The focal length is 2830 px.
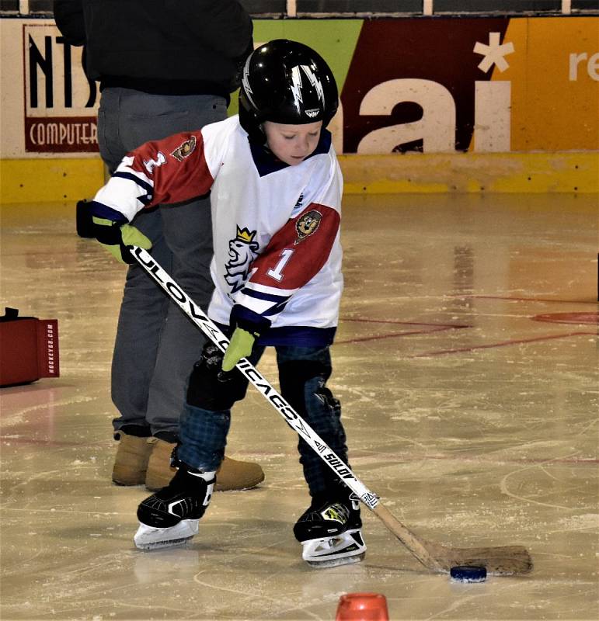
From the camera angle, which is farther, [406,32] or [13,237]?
[406,32]

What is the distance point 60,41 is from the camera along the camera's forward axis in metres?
23.2

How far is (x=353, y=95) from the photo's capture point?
80.8 feet

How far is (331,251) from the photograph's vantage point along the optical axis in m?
5.95

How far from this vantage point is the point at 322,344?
6.00 meters

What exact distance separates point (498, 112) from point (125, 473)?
60.1ft

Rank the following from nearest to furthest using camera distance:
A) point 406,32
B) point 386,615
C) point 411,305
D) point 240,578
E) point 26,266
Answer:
1. point 386,615
2. point 240,578
3. point 411,305
4. point 26,266
5. point 406,32

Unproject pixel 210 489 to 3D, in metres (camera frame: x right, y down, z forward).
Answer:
(-0.19, 0.39, 6.12)

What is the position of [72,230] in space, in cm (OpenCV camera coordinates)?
(-155, -54, 1927)

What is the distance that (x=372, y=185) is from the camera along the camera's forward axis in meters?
25.0

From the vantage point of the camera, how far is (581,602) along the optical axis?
17.0 feet

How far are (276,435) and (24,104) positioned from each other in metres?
15.9

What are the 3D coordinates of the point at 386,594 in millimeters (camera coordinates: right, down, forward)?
(164, 536, 5320)

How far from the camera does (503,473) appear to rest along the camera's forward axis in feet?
23.2

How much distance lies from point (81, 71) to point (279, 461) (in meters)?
16.5

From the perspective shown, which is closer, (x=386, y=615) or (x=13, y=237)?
(x=386, y=615)

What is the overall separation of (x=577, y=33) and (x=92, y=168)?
452 centimetres

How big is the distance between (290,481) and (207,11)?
1.19 m

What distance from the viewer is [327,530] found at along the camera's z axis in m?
5.72

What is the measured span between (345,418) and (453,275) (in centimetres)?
632

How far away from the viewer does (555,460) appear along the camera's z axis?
7.27 meters

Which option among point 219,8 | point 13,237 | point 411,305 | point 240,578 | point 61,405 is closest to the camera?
point 240,578
